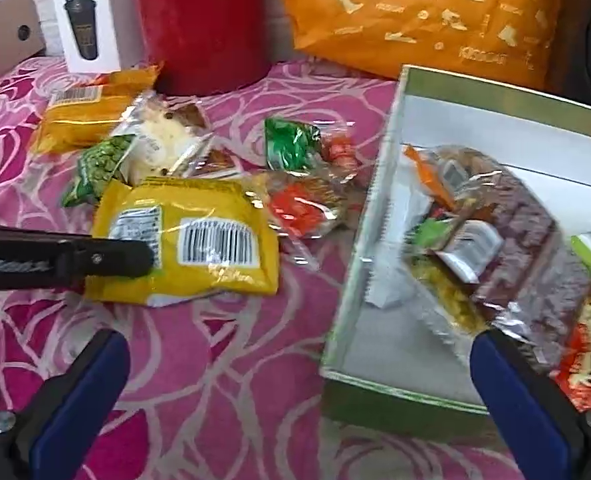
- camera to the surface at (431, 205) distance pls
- 21.5 centimeters.
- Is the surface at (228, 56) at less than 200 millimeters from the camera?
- No.
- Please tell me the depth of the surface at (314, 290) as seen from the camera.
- 22.7 centimeters.
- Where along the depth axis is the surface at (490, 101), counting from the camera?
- 24.3 centimeters.
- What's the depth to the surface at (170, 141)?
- 27.4 centimeters.
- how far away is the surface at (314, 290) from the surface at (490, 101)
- 17.2 centimeters.
